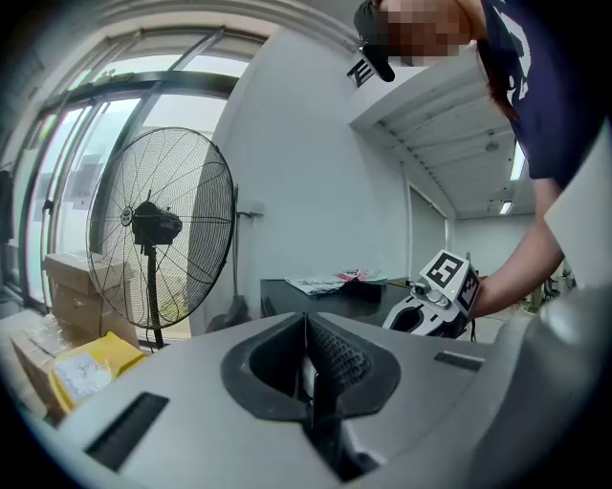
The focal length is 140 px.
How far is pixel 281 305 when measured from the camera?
0.374 m

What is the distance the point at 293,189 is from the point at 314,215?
25.6 cm

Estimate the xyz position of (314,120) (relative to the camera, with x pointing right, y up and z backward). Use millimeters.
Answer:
(76, 1170, -1152)

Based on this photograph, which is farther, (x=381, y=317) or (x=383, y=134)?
(x=383, y=134)

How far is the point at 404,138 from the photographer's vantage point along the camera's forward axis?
1683 millimetres

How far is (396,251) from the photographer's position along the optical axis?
1.730 meters

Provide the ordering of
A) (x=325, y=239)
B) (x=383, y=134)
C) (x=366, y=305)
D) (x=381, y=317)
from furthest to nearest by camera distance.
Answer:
(x=383, y=134) → (x=325, y=239) → (x=366, y=305) → (x=381, y=317)

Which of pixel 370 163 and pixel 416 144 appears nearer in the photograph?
pixel 370 163

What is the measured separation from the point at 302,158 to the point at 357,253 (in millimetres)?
988

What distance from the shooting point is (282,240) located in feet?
3.249

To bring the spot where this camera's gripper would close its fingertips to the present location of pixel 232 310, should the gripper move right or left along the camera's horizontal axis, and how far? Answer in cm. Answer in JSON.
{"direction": "left", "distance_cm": 38.1}

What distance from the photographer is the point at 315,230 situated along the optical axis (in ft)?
3.680

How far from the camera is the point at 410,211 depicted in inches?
75.54

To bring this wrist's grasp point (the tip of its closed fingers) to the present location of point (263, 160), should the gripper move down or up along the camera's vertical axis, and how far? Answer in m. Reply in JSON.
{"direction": "up", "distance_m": 0.634}

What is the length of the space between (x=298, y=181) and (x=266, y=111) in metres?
0.692

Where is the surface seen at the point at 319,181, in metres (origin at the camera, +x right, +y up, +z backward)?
(0.115, 0.506, -1.159)

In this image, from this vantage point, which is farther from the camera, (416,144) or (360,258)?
(416,144)

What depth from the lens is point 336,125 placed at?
50.54 inches

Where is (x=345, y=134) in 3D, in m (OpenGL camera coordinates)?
(0.432, 1.185, -1.342)

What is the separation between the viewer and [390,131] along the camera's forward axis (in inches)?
64.90

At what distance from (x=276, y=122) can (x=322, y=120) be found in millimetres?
523

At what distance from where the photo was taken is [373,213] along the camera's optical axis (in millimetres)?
1495

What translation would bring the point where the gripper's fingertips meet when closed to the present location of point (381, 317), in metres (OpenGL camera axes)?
(0.173, -0.130, -0.194)

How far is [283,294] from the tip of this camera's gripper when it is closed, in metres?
0.382

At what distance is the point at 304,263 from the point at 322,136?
118.5 cm

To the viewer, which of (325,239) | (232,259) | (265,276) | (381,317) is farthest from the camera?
(325,239)

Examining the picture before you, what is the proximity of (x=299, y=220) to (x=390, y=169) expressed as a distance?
165.6cm
